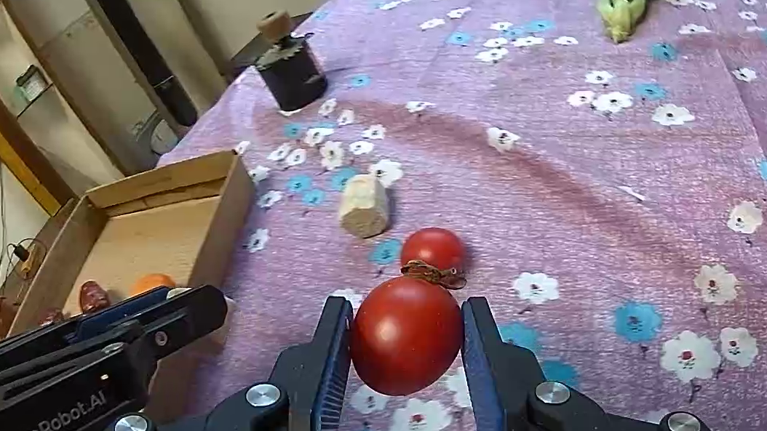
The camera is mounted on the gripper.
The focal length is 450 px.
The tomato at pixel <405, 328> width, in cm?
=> ~2.7cm
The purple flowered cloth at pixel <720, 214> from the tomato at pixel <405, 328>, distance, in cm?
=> ~18.2cm
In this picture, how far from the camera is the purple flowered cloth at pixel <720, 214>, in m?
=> ~0.186m
